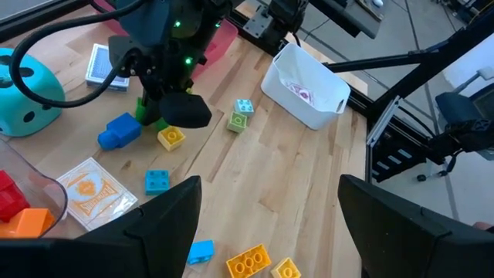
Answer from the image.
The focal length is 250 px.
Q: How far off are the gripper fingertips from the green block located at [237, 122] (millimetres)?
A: 389 millimetres from the fingertips.
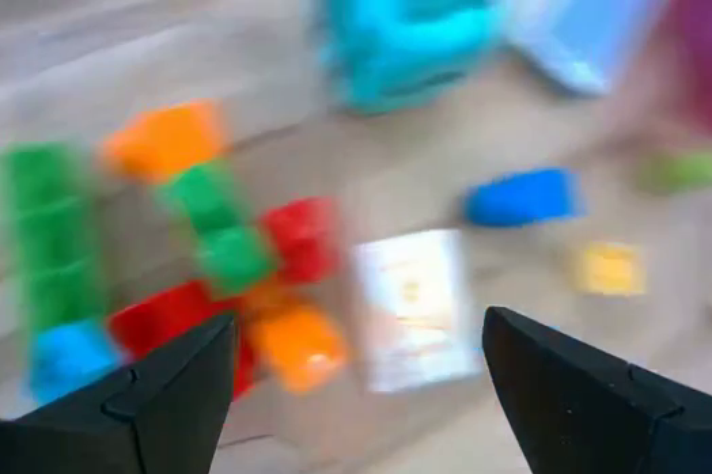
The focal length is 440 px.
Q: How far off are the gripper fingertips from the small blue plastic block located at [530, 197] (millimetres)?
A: 206 millimetres from the fingertips.
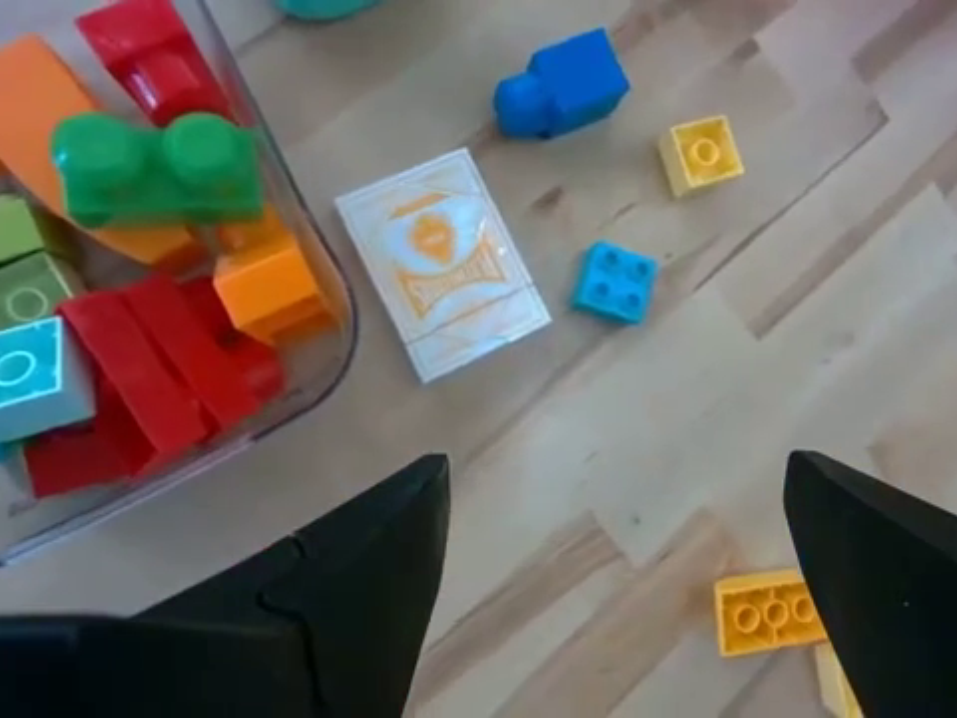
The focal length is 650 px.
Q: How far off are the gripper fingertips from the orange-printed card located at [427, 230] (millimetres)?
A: 211 millimetres from the fingertips.
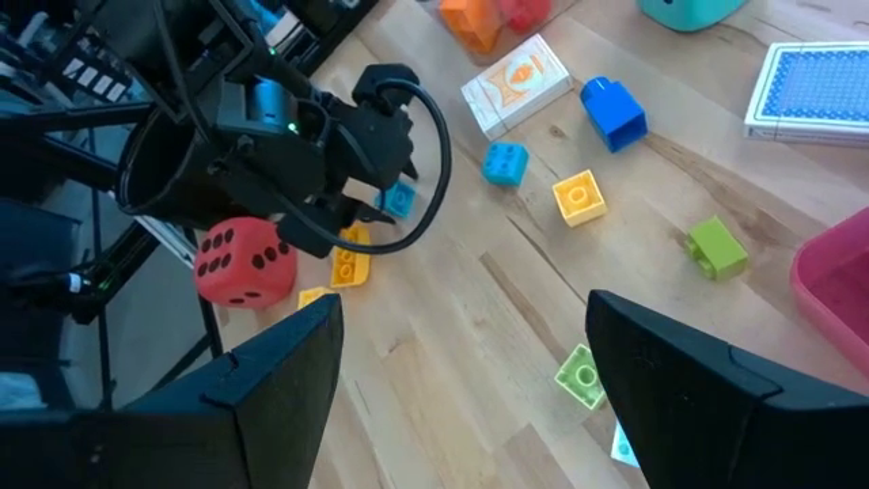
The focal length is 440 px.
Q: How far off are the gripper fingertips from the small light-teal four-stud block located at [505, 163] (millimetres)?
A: 298 millimetres from the fingertips.
